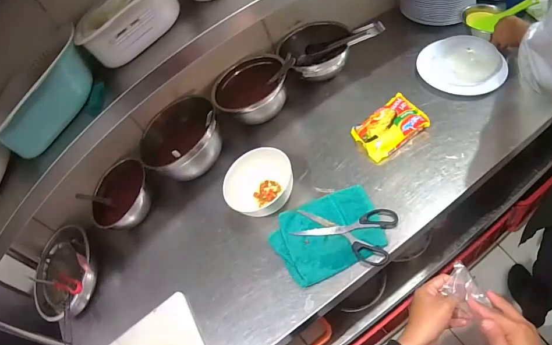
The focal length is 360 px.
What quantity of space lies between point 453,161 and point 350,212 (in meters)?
0.231

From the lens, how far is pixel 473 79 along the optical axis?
71.2 centimetres

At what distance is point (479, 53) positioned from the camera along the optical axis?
2.418 feet

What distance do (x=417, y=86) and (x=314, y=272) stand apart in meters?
0.493

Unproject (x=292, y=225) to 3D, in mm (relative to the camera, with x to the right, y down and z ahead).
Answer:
(32, 100, 683)

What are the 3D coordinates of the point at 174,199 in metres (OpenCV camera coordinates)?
(-0.256, 0.060, 0.876)

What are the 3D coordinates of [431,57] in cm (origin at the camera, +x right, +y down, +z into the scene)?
(35.4, -28.8, 77.4)

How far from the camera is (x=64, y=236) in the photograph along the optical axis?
83.7cm

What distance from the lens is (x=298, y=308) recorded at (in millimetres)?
608

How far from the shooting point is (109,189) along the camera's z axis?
2.842 feet

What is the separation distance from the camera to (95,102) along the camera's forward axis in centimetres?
52.8

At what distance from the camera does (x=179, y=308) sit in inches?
27.42

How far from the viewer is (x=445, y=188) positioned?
61.9cm

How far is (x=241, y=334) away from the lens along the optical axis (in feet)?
2.036

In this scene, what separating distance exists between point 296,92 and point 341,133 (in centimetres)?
18.7
